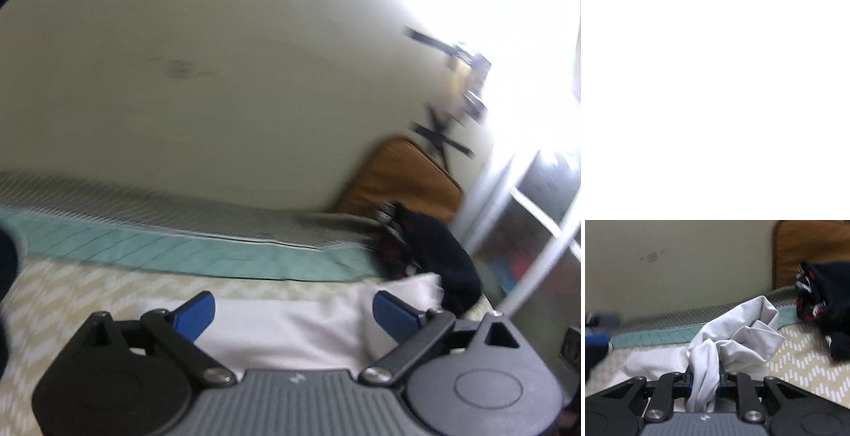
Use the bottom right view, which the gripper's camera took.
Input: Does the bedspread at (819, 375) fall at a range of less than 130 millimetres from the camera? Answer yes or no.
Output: No.
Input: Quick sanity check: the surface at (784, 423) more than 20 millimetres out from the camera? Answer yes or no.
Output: Yes.
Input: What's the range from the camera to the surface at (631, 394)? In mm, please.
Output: 67 millimetres.
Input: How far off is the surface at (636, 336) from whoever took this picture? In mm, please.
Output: 469 millimetres.
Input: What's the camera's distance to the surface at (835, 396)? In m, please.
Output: 0.169 metres.
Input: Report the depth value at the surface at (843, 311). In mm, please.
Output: 208 millimetres.
